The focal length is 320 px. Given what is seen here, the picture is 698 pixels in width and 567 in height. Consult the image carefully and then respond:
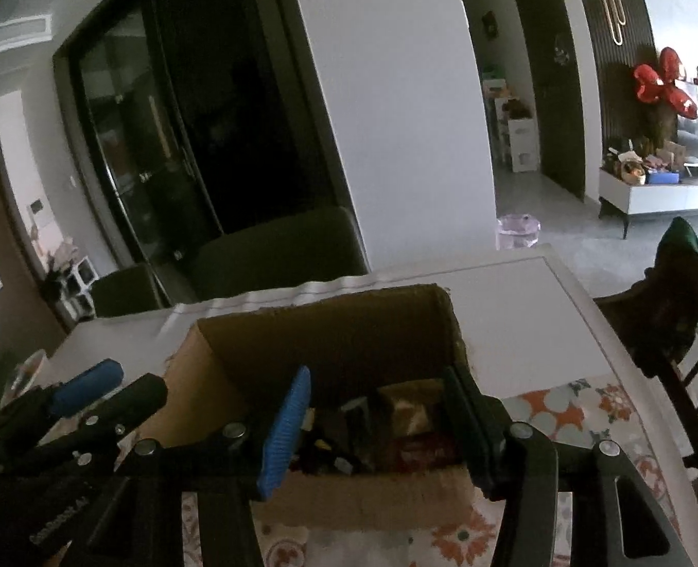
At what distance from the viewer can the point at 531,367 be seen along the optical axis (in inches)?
11.91

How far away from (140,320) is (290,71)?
1.100 metres

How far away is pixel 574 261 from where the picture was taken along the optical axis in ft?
4.947

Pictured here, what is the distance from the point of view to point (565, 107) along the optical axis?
74.38 inches

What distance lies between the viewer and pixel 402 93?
1.014 meters

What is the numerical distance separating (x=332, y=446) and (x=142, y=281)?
2.376ft

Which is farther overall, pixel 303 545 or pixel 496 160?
pixel 496 160

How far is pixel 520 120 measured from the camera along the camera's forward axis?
255.8cm

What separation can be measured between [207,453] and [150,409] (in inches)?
3.05

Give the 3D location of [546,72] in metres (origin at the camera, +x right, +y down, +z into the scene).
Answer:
(1.731, -1.925, 1.972)

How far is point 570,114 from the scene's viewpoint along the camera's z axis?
6.082 ft

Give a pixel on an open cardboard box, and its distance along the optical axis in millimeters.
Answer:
(331, 336), 266 millimeters

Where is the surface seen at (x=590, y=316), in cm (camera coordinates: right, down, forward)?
(31.0, 4.4, 32.3)

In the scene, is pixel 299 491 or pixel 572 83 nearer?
pixel 299 491

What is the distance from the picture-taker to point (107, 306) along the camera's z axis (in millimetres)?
790

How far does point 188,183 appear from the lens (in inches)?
56.20

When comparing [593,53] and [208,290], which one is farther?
[593,53]

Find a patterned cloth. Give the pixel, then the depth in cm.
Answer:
(568,408), 24.4 cm

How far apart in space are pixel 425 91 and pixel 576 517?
1245mm
